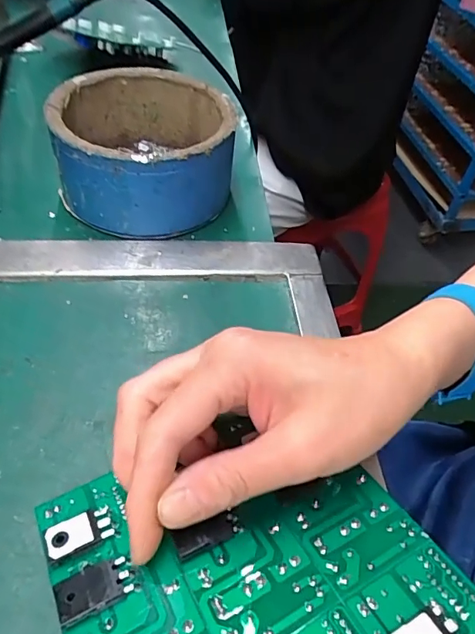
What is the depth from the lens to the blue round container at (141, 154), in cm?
33.4
